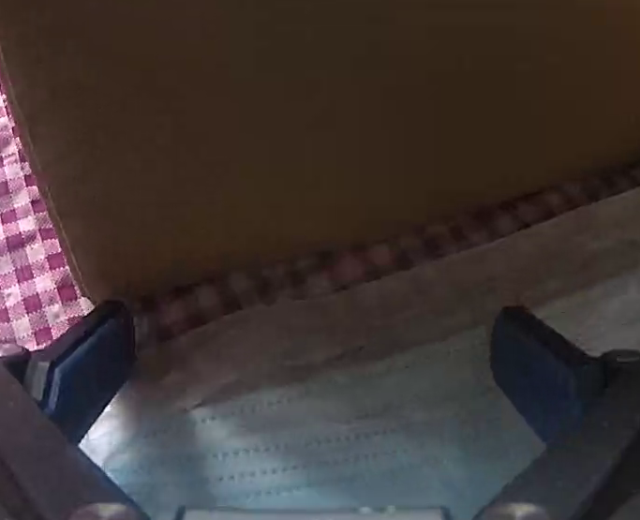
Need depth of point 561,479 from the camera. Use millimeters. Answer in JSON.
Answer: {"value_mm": 69}
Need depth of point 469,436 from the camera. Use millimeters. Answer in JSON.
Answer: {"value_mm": 162}
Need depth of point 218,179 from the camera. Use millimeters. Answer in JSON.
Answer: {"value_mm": 133}
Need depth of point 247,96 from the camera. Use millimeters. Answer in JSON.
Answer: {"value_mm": 113}
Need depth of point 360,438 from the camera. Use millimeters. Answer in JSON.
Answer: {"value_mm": 158}
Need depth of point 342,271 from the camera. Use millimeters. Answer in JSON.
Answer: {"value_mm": 180}
